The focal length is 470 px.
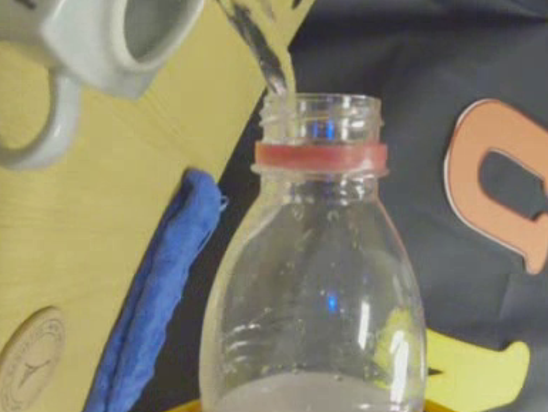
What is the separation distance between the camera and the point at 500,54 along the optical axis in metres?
0.839

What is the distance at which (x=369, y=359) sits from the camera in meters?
0.096

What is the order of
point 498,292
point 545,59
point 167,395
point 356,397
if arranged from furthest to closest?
point 545,59 > point 498,292 > point 167,395 > point 356,397

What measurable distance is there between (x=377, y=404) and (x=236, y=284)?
0.047 m

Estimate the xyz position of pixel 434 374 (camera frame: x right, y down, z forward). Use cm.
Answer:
(26.5, 32.4, 68.6)

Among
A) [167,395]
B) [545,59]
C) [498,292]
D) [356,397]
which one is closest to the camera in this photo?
[356,397]

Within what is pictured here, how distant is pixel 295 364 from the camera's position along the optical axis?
0.096 m

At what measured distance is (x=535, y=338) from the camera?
0.731 metres

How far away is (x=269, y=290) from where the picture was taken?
0.332ft

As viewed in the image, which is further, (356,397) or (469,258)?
(469,258)

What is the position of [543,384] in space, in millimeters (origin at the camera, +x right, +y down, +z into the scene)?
(511, 397, 705)

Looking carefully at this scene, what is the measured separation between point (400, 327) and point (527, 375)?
821 millimetres

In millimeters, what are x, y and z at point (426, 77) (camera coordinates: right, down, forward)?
(287, -280, 803)

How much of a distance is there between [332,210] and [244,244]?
2.4 centimetres

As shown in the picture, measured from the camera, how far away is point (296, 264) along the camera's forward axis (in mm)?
100

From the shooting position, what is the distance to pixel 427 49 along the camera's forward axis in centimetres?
82.0

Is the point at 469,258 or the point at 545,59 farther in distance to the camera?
the point at 545,59

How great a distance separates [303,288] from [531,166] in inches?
34.81

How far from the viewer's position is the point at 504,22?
85.0 cm

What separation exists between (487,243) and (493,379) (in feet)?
0.952

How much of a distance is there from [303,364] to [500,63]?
3.147 ft

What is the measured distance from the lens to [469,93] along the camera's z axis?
814mm
